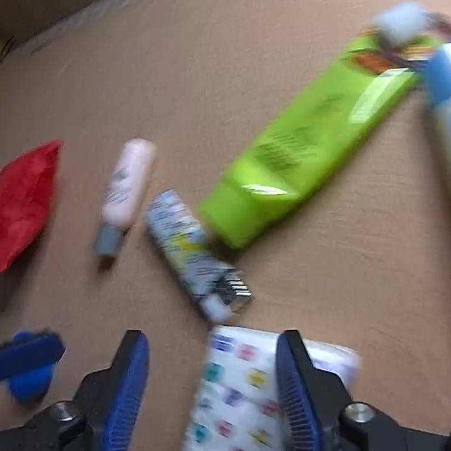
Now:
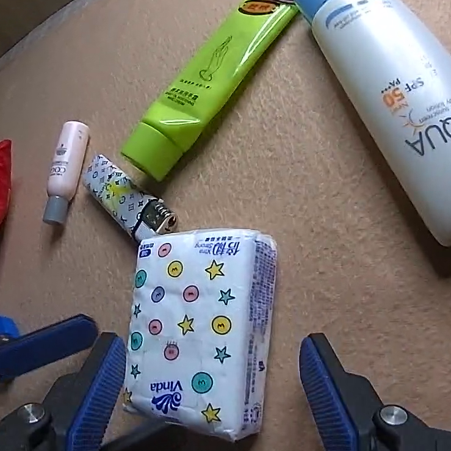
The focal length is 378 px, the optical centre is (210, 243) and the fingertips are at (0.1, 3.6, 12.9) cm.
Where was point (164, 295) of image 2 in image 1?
[240, 400]
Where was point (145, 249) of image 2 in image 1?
[223, 341]
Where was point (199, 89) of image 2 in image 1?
[297, 154]
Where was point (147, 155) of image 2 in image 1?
[231, 219]
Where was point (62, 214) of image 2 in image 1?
[115, 245]
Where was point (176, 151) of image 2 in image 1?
[263, 220]
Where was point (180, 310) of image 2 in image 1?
[256, 421]
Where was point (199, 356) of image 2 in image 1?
out of view
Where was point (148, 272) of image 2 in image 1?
[224, 369]
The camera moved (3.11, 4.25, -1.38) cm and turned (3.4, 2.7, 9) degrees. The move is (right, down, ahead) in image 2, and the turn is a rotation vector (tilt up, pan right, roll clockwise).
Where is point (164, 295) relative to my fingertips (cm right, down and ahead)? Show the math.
Same point in image 1: (240, 400)
Lens distortion: too large to triangulate
Depth by eye ≈ 13.4 cm
Right of the camera = (x − centre x) × depth ÷ focal length = (164 − 210) × 13.4 ÷ 378 = -1.6 cm
Down from the camera = (y − centre y) × depth ÷ focal length = (295 − 243) × 13.4 ÷ 378 = 1.8 cm
Offset = (right, down, depth) − fingertips = (-1.6, 1.8, 13.4) − (0.1, 3.6, 12.9) = (-1.7, -1.8, 0.5) cm
Between the fingers? maybe
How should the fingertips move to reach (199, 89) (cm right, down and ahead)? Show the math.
Same point in image 1: (297, 154)
Lens distortion: too large to triangulate
Depth by eye ≈ 17.9 cm
Right of the camera ≈ -0.5 cm
Down from the camera ≈ -7.8 cm
Offset = (right, down, depth) − fingertips = (-0.5, -7.8, 17.9) − (0.1, 3.6, 12.9) = (-0.6, -11.4, 5.0) cm
Between the fingers? no
